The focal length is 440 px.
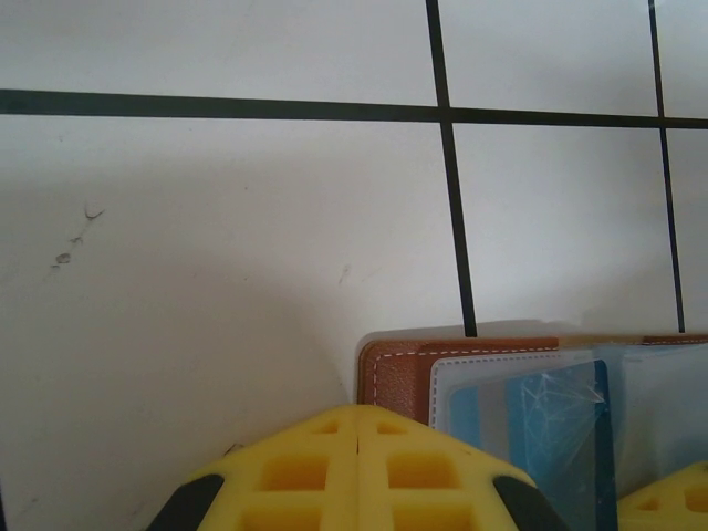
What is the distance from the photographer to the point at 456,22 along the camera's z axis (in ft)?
0.366

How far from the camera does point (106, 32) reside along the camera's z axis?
7.5 centimetres

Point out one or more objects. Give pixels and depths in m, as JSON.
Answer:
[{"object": "card", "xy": [548, 415], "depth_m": 0.110}]

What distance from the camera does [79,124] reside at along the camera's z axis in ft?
0.240

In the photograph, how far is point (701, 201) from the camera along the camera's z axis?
0.548 ft

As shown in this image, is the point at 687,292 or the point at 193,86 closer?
the point at 193,86

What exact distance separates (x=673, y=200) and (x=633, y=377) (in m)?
0.074

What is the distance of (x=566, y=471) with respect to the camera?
0.112m

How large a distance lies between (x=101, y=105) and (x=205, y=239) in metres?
0.028

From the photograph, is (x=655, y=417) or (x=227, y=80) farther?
(x=655, y=417)

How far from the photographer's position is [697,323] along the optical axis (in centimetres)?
16.4

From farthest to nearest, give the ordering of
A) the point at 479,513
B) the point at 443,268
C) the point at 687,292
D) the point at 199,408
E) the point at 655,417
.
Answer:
the point at 687,292
the point at 655,417
the point at 443,268
the point at 199,408
the point at 479,513

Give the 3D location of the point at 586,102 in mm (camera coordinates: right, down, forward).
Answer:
(73, -52, 136)

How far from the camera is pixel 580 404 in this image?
11.4 cm

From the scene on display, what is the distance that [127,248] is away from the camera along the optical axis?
7.6 centimetres

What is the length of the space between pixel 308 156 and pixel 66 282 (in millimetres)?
50

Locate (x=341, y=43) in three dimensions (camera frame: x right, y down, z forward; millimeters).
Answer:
(-2, -50, 96)

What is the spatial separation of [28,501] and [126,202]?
0.051 meters
